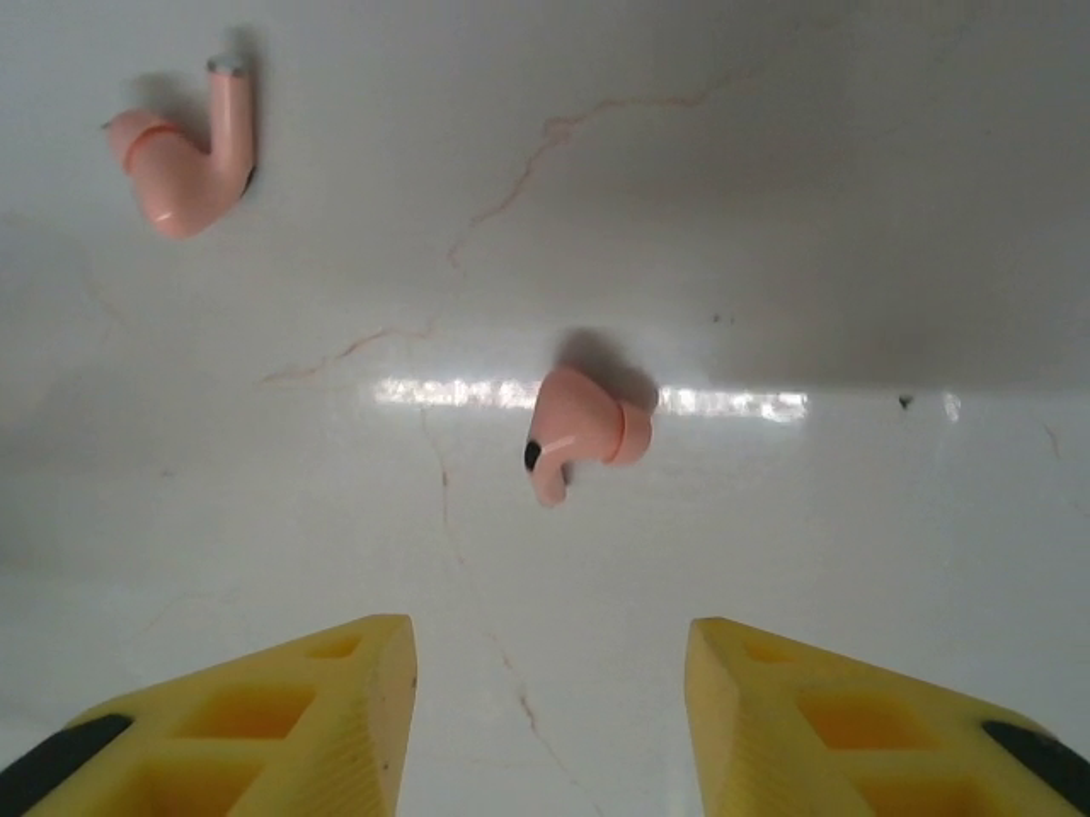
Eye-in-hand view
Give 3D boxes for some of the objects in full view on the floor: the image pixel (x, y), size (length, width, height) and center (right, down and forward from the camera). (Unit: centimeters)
pink wireless earbud: [573, 419], [2.5, 2.1, 1.6], [0.4, 0.4, 12.2] cm

